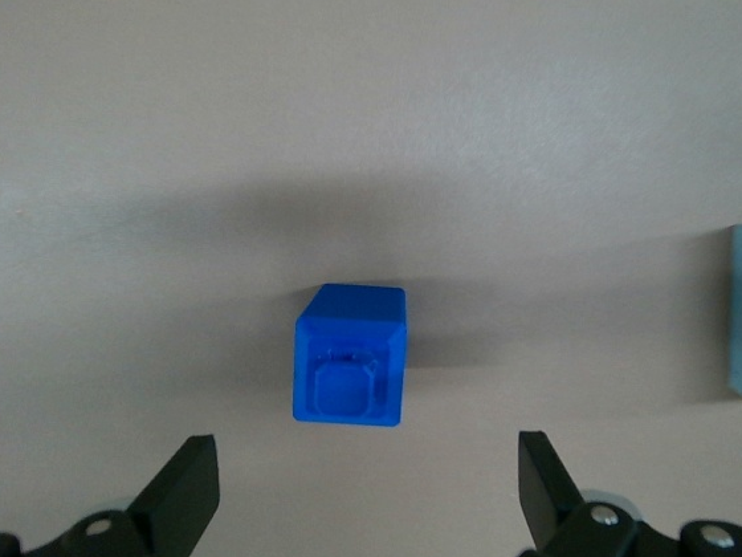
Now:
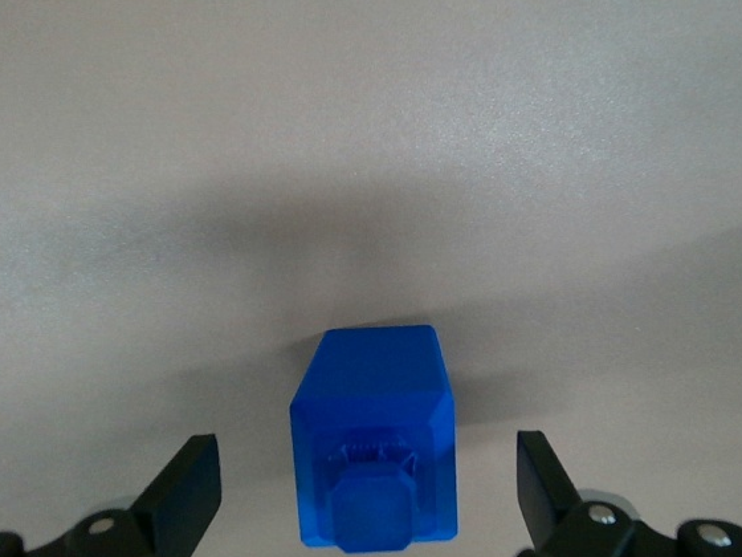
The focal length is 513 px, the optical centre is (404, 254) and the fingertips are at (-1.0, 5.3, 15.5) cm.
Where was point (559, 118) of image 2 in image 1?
[514, 144]
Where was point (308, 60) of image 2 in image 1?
[330, 81]
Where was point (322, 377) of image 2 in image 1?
[317, 309]
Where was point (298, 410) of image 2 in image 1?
[301, 323]
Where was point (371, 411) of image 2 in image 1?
[350, 331]
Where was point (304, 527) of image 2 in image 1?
[297, 404]
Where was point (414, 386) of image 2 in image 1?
[381, 318]
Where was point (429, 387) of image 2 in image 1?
[392, 320]
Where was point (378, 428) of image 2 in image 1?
[353, 341]
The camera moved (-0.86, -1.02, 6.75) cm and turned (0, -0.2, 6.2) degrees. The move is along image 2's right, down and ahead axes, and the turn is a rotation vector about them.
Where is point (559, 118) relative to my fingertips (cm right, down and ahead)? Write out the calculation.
Same point in image 1: (514, 144)
Lens distortion: small
With the camera's turn undone = (514, 144) rotated by (0, 0.2, -6.2) degrees = (503, 133)
Shift in x = 503 - 559 = -56 px
Pixels from centre = 503 - 404 = 99 px
Depth = (focal length * move right - pixels from centre * move ahead) / shift = (513 * (-0.86) - 99 * 6.75) / (-56) = (-441.18 - 668.25) / (-56) = -1109.43 / (-56) = 19.8 cm
Right of the camera = (x - centre x) * depth / focal length = (559 - 404) * 19.8 / 513 = 6.0 cm
Down from the camera = (y - centre y) * depth / focal length = (118 - 254) * 19.8 / 513 = -5.2 cm
From the fingertips = (right, down, depth) - fingertips = (6.0, -5.2, 19.8) - (-1.0, 5.3, 15.5) = (7.0, -10.5, 4.3) cm
Is that point where the fingertips would close? no
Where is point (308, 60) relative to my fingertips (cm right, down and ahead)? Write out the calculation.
Same point in image 1: (330, 81)
Lens distortion: small
With the camera's turn undone = (330, 81) rotated by (0, 0.2, -6.2) degrees = (314, 90)
Shift in y = 90 - 60 = 30 px
Pixels from centre = 90 - 254 = -164 px
Depth = (focal length * move down - pixels from centre * move ahead) / shift = (513 * (-1.02) - (-164) * 6.75) / 30 = (-523.26 - (-1107)) / 30 = 583.74 / 30 = 19.5 cm
Right of the camera = (x - centre x) * depth / focal length = (308 - 404) * 19.5 / 513 = -3.6 cm
Down from the camera = (y - centre y) * depth / focal length = (60 - 254) * 19.5 / 513 = -7.4 cm
From the fingertips = (right, down, depth) - fingertips = (-3.6, -7.4, 19.5) - (-1.0, 5.3, 15.5) = (-2.6, -12.7, 4.0) cm
Is that point where the fingertips would close? no
